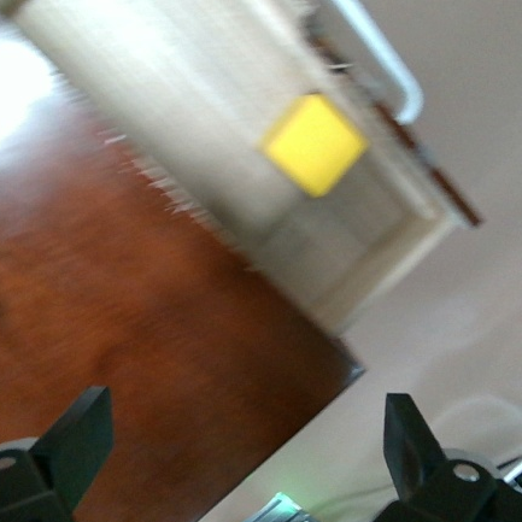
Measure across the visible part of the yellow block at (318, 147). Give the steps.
True size ≈ 6.6 cm
Edge pixels: (283, 115), (345, 172)
Size in pixels = √((345 − 283)² + (172 − 115)²) = 84 px
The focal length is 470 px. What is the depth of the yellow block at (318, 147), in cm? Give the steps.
Depth = focal length × true size / size in pixels = 470 × 6.6 / 84 = 36.9 cm
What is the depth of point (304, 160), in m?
0.355
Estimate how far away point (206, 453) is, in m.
0.325
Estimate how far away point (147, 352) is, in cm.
29.0
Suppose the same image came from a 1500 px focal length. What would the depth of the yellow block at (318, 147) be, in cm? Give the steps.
Depth = focal length × true size / size in pixels = 1500 × 6.6 / 84 = 117.9 cm
